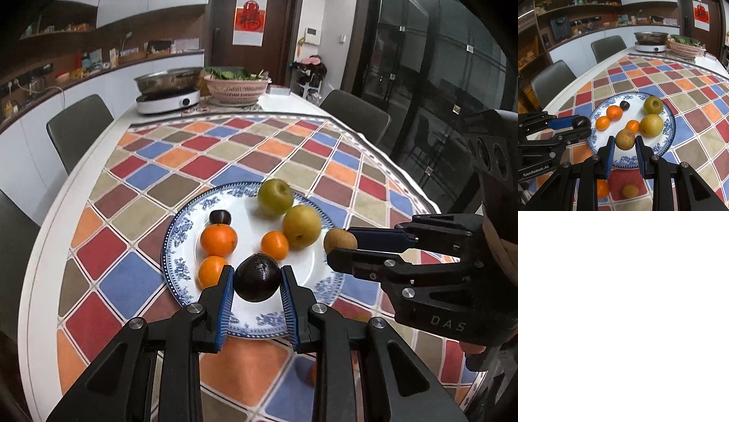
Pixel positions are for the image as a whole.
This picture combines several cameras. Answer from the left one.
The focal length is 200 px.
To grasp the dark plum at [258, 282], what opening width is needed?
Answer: 2.9 centimetres
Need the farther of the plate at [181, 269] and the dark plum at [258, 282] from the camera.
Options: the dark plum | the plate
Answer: the plate
